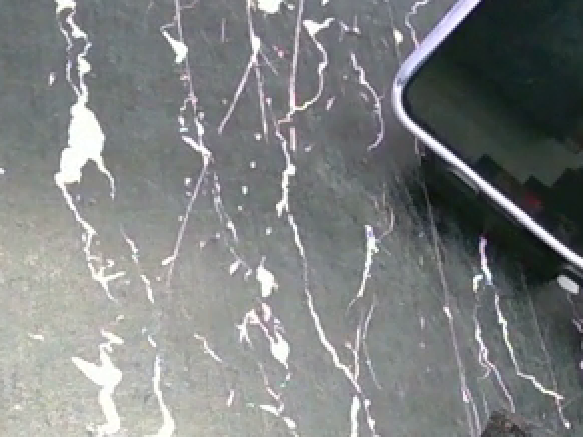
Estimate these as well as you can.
I want to know how far pixel (221, 57) is from the camera.
29.8 cm
Which is nearer in depth, pixel (121, 359) or pixel (271, 5)?
pixel (121, 359)
What's the range from the camera to pixel (339, 135)?
31.0 cm
